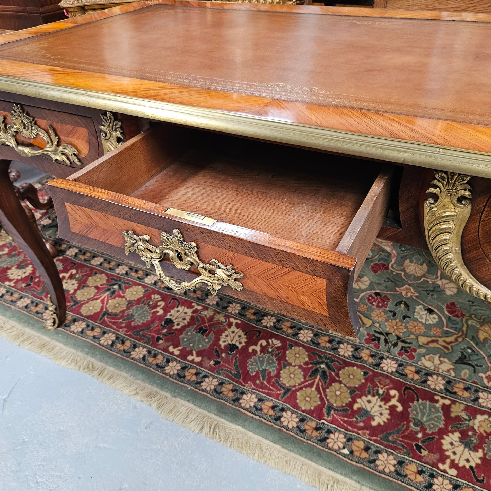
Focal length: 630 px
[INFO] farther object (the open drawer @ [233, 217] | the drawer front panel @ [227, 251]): The open drawer
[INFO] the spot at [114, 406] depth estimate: 133.7 cm
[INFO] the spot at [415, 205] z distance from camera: 98.8 cm
